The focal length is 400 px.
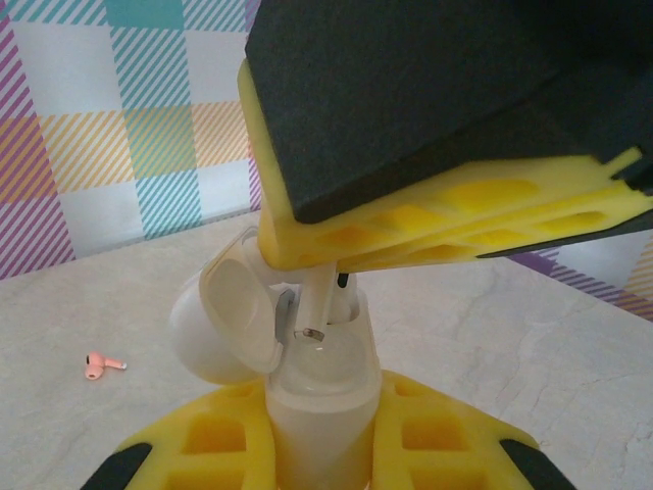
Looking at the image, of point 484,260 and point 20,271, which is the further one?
point 484,260

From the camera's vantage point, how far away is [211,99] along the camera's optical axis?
0.55m

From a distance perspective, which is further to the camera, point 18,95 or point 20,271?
point 20,271

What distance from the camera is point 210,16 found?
50.4cm

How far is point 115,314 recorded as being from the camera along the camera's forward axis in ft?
1.32

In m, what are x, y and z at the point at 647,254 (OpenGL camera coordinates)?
(0.414, -0.011, -0.503)

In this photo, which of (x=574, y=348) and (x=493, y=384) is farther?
(x=574, y=348)

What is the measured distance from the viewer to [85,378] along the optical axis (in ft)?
1.08

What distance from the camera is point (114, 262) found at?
48.4 cm

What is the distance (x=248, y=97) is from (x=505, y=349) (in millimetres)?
407

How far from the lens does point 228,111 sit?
0.57 metres

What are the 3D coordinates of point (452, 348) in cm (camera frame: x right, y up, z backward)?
(12.9, -10.0, -39.2)

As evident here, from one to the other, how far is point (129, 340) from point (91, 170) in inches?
8.92

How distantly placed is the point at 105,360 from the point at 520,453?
1.184 ft

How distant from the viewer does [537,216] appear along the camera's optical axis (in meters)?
0.05

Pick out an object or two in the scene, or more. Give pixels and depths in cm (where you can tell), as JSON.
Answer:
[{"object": "white earbud", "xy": [327, 304]}, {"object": "charging case", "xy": [318, 393], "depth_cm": 6.5}]

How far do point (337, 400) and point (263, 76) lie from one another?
51 mm

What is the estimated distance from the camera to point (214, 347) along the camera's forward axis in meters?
0.06
